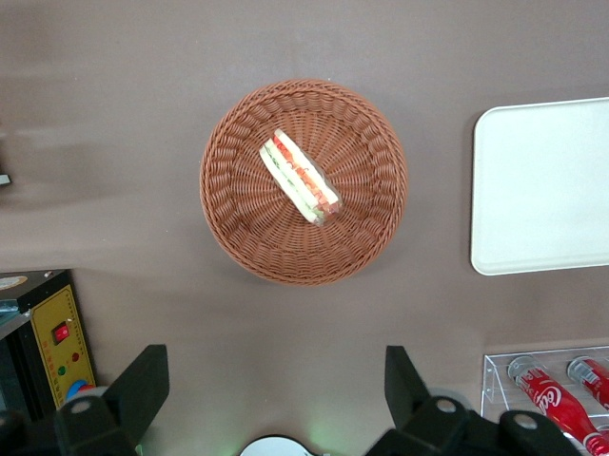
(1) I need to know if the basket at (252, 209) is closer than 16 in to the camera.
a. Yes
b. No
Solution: b.
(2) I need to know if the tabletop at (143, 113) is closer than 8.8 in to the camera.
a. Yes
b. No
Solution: b.
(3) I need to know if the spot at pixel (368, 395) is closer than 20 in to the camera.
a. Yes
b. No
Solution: b.
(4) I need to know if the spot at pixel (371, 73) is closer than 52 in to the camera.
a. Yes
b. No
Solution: a.
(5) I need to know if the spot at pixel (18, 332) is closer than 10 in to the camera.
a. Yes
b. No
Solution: b.
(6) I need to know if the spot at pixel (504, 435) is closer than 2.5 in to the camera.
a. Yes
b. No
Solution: b.
